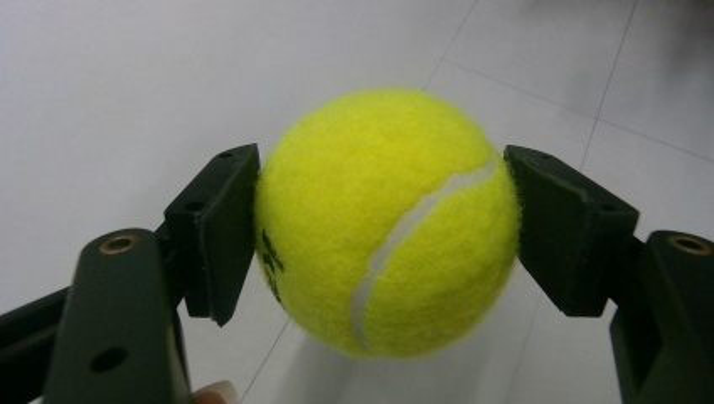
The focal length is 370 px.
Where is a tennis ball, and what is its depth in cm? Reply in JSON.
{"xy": [388, 214], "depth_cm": 7.2}
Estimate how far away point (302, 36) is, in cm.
23.1
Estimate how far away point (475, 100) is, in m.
0.207
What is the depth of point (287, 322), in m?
0.156
